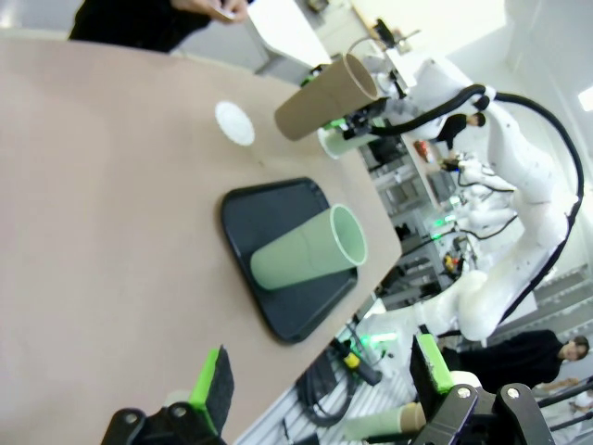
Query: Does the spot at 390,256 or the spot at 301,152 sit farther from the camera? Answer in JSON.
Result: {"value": "spot at 390,256"}
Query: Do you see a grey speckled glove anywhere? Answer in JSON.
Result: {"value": false}
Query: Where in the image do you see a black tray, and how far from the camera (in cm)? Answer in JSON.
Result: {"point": [279, 209], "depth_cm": 62}
